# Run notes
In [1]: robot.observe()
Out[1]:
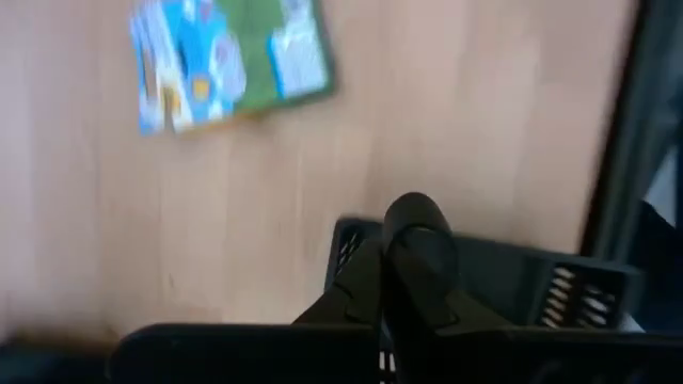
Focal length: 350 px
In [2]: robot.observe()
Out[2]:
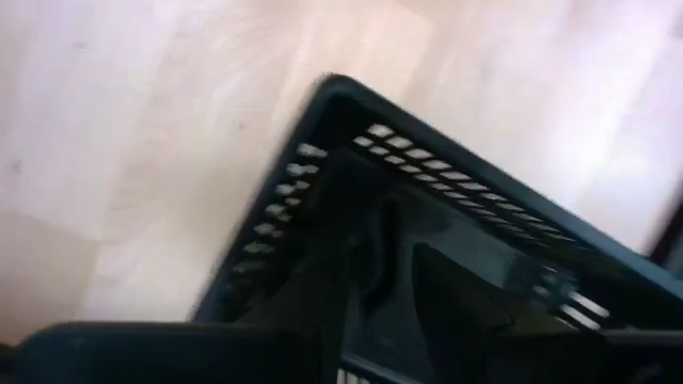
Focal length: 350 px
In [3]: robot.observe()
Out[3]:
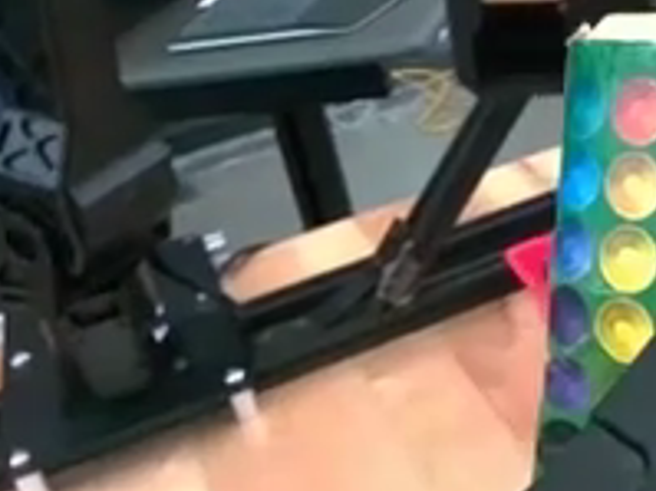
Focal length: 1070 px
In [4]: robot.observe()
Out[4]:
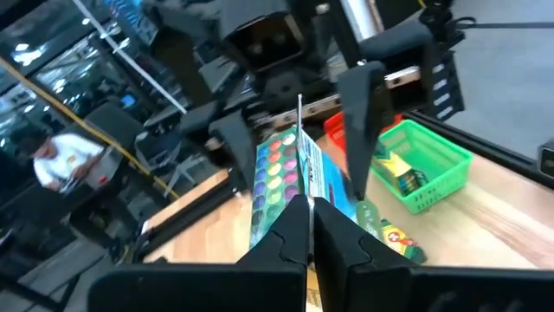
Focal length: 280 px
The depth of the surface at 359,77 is 182 millimetres.
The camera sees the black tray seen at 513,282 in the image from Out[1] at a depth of 213 millimetres.
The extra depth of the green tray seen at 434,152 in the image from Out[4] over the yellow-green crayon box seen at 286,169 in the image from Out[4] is 350 millimetres.
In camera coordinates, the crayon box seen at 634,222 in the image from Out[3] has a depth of 109 millimetres.
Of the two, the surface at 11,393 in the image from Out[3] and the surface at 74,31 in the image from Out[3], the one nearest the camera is the surface at 74,31 in the image from Out[3].
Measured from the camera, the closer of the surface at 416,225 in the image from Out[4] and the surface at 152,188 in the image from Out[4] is the surface at 416,225 in the image from Out[4].
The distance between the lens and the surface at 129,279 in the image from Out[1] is 225 millimetres.
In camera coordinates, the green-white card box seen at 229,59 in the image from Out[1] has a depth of 183 millimetres.
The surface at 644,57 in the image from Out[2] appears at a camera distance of 165 millimetres.
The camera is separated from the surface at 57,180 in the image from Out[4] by 2143 millimetres.
